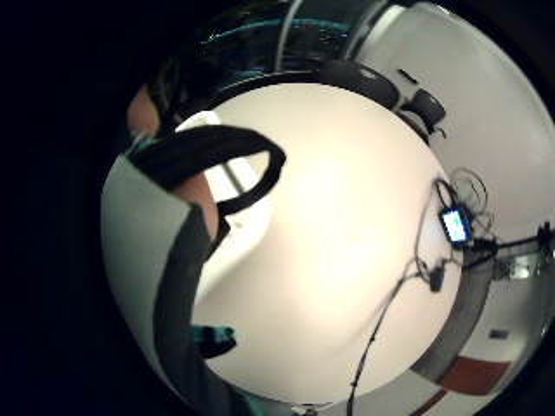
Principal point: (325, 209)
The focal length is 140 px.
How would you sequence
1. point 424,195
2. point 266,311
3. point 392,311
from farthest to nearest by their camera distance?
point 424,195, point 392,311, point 266,311

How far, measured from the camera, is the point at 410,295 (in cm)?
28.9

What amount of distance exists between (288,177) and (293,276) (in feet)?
0.644

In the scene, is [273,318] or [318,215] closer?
[273,318]

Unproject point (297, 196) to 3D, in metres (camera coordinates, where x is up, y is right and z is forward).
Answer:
(0.026, -0.056, 0.281)

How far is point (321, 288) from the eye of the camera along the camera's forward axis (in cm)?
23.1

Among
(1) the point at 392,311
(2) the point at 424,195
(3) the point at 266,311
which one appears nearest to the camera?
(3) the point at 266,311

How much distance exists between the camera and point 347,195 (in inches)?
12.29

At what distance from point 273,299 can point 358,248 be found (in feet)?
0.613

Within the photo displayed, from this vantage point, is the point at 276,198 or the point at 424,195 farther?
the point at 424,195

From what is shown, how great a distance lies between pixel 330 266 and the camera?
0.821ft

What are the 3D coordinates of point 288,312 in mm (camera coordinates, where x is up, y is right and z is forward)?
(-178, -63, 198)

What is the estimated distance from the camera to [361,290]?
24.8cm

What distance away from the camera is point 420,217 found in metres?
0.354

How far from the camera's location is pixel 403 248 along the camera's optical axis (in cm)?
30.5

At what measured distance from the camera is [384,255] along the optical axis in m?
0.286

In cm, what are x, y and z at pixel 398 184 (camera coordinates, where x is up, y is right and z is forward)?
(7.2, 20.7, 36.8)

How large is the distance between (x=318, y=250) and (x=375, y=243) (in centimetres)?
12.7

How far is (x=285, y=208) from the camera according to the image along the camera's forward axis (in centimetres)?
26.5

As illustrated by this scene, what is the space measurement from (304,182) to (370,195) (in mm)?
156

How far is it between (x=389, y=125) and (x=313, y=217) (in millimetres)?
506

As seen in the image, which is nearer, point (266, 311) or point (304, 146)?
point (266, 311)

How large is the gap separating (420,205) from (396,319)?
33.3cm
